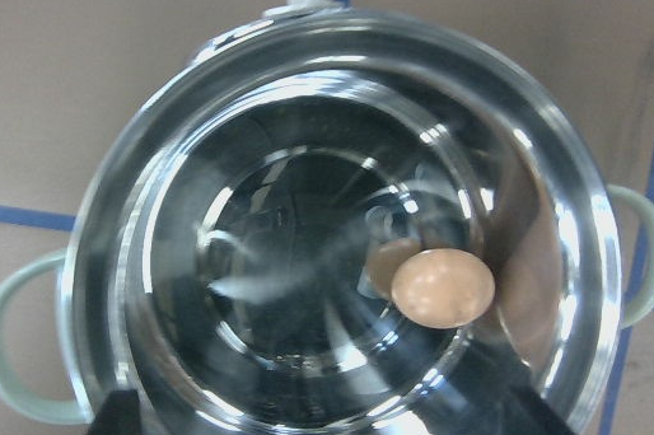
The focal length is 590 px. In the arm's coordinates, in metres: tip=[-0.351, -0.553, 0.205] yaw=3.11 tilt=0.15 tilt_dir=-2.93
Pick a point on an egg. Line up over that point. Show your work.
Egg: pixel (442, 286)
Going straight down, the gripper lands at: (245, 271)
Offset right in the picture: about 0.100 m
Offset up in the picture: about -0.005 m
Picture right, in the arm's axes = (cos(yaw), sin(yaw)) = (cos(3.11), sin(3.11)) = (-1.000, 0.032)
Picture up, in the arm's axes = (-sin(yaw), cos(yaw)) = (-0.032, -1.000)
Move = offset right * picture right + offset up * picture up = 0.100 * (-1.000, 0.032) + (-0.005) * (-0.032, -1.000) = (-0.100, 0.008) m
Target = tip + move = (-0.351, -0.553) + (-0.100, 0.008) = (-0.451, -0.545) m
Distance to move = sqrt((-0.100)^2 + 0.008^2) = 0.100 m
Lined up before the move (within 0.02 m)? 0.100 >= 0.02, so no
